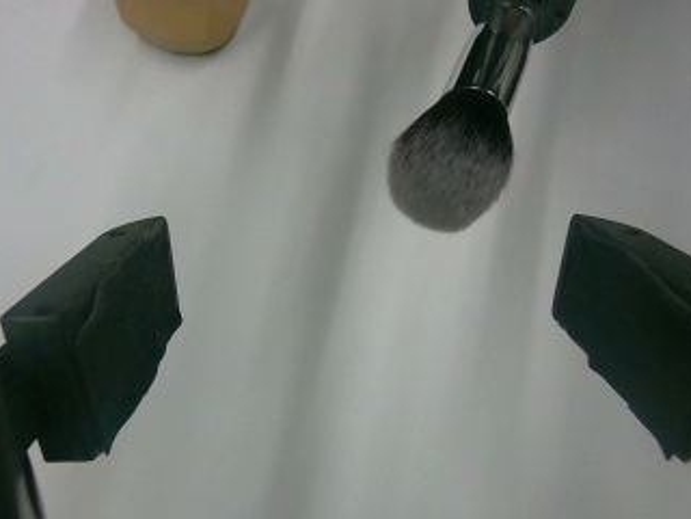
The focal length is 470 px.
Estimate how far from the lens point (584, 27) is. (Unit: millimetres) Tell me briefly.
Point (584, 27) sits 282mm from the camera.

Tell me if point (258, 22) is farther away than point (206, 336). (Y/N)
Y

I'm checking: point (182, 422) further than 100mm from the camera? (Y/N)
Y

